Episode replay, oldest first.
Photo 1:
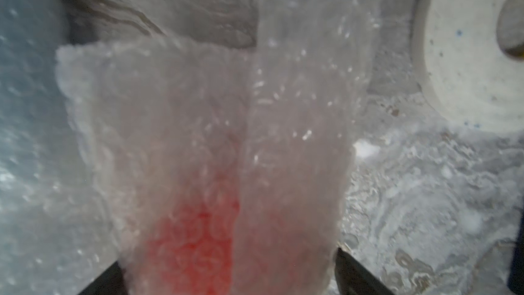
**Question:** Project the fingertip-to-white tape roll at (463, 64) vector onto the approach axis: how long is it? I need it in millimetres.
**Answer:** 75 millimetres

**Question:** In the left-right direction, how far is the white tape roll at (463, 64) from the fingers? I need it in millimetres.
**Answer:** right: 137 millimetres

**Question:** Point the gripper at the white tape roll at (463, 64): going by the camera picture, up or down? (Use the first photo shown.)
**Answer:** up

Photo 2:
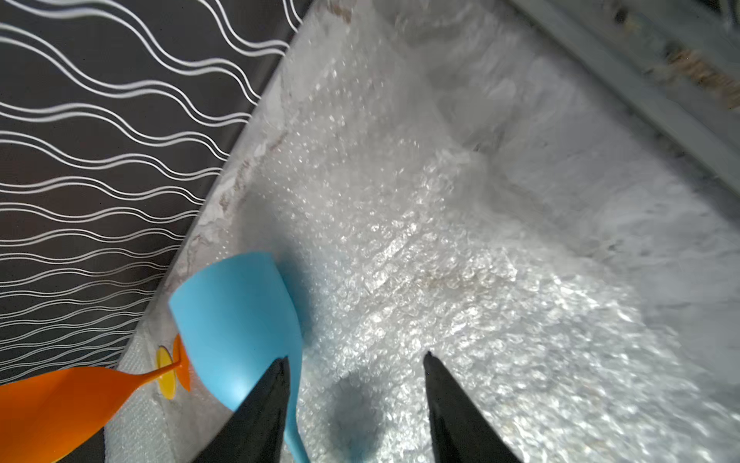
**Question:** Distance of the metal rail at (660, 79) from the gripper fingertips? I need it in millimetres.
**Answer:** 160 millimetres

